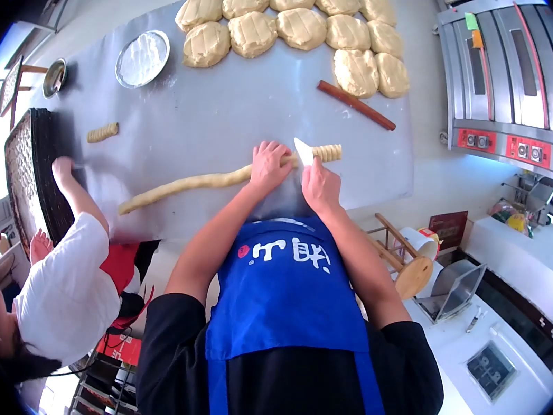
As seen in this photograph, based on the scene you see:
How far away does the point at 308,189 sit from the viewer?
0.479 m

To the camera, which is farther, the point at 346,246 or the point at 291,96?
the point at 291,96

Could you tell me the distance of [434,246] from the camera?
1.432 metres

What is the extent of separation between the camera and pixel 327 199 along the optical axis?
47.2cm

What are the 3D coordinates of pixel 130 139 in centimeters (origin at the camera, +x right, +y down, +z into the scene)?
(-46.8, -21.1, 54.0)

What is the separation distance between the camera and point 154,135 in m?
0.545

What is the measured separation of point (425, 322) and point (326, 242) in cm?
108.8

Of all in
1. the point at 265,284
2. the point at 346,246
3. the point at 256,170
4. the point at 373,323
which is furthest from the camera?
the point at 256,170

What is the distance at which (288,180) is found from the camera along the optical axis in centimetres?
72.6

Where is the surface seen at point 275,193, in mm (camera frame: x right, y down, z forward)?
(-4, -46, 711)

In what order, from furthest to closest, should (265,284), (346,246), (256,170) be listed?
(256,170) > (346,246) > (265,284)

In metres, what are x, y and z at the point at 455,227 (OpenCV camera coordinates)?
(1.861, 0.220, 1.634)

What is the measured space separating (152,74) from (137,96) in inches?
3.75

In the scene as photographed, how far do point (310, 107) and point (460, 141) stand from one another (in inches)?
56.49

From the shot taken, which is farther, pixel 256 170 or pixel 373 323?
pixel 256 170

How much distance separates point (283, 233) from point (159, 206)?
15.55 inches

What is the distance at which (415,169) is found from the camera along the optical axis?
63.62 inches

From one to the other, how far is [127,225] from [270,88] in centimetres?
65.1

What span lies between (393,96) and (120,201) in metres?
0.984

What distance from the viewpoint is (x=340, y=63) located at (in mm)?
491

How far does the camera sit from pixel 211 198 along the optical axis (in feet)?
1.963

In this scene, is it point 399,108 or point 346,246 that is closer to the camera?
point 346,246

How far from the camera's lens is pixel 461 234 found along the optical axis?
1.733 metres
